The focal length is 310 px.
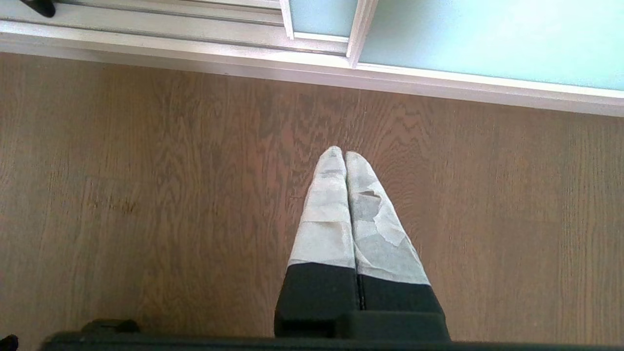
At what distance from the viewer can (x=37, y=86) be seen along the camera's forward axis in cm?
60.9

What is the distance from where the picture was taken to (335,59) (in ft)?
1.880

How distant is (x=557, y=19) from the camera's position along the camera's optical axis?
378 millimetres

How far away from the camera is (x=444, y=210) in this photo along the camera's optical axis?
2.075 feet

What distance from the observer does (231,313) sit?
1.955 ft

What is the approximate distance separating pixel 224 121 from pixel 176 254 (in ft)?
0.893

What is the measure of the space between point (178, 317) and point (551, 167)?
2.653 ft

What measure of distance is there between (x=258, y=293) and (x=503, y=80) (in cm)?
60.2

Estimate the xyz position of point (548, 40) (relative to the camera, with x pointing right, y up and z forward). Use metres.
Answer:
(0.322, 0.185, 0.423)

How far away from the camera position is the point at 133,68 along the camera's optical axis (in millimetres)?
620

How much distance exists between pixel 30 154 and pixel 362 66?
65.4cm

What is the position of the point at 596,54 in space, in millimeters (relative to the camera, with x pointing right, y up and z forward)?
(410, 175, 448)

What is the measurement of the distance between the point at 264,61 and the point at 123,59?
0.282 m

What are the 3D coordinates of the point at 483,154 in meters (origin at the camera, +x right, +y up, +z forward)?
(0.352, 0.044, 0.645)

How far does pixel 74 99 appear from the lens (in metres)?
0.610

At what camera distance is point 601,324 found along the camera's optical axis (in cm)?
62.4

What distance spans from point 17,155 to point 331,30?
63.7cm

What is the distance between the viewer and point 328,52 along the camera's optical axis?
57.1 cm
